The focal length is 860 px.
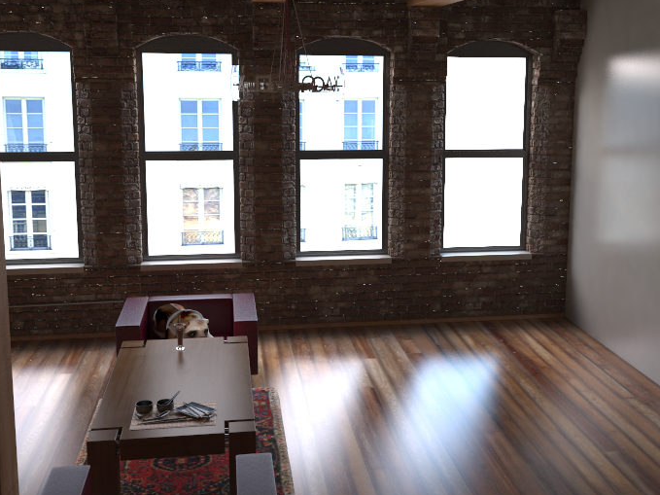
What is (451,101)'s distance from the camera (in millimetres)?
8524

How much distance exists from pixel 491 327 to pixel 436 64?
2655 mm

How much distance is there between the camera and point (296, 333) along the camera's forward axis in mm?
8446

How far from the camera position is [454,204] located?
8717 millimetres

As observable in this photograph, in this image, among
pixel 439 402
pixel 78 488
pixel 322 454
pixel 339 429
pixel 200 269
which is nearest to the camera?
pixel 78 488

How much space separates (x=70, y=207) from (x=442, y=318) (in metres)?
3.79

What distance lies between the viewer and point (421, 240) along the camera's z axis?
8568 millimetres

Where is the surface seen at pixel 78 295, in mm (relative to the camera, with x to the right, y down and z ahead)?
(-2357, 442, 8268)

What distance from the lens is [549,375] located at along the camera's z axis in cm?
722

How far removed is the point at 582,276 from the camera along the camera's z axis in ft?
27.7

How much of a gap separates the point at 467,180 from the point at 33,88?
13.9 feet

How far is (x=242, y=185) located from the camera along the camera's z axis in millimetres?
8311

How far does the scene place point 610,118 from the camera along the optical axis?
7671 mm

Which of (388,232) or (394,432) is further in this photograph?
(388,232)

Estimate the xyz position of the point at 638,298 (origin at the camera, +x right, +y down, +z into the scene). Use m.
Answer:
(2.65, 0.44, 7.29)

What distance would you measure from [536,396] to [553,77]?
3.33 metres

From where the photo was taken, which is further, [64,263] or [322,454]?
[64,263]

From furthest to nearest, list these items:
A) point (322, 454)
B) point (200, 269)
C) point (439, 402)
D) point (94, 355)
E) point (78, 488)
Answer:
point (200, 269), point (94, 355), point (439, 402), point (322, 454), point (78, 488)

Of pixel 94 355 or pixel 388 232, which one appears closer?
pixel 94 355

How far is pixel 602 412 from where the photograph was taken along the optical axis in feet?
21.1

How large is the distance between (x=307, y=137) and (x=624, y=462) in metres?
4.31

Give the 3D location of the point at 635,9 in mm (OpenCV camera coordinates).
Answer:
(2605, -2032, 7131)

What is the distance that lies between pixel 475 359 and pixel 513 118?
2573 mm
